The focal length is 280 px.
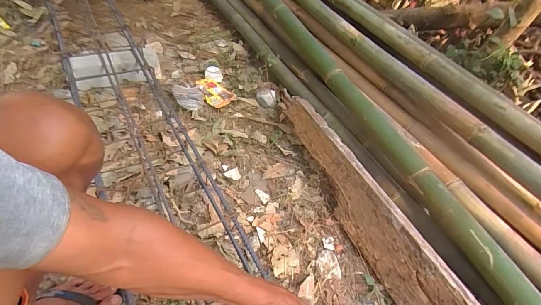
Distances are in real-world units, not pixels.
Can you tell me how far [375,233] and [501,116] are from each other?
47.5 centimetres

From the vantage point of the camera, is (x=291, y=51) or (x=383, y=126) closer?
(x=383, y=126)

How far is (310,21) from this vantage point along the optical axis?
1.14 m

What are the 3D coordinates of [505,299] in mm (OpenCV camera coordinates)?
(516, 323, 613)

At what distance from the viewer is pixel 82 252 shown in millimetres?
264

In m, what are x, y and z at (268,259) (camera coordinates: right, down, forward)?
(-0.006, 0.279, 0.729)

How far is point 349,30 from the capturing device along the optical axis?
1010mm

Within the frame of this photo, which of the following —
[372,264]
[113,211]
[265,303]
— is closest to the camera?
[113,211]

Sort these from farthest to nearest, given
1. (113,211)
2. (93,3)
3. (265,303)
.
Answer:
(93,3), (265,303), (113,211)

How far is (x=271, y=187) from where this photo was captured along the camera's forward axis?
0.90m

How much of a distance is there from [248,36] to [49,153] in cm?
105.5

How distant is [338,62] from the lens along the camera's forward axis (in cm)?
106.9

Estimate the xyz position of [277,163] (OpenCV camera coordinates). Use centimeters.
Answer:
(2.5, 3.7, 94.9)

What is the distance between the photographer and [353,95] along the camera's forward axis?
89.3cm

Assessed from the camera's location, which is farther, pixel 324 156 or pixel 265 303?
pixel 324 156

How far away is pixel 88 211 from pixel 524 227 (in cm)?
89.6

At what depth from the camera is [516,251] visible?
0.66 m

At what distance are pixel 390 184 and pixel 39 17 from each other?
152.6cm

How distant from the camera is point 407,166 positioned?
827mm

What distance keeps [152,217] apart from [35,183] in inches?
4.64

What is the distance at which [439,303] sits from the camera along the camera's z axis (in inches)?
23.67

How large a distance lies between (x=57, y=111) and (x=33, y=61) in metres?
1.00

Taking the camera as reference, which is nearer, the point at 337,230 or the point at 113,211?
the point at 113,211
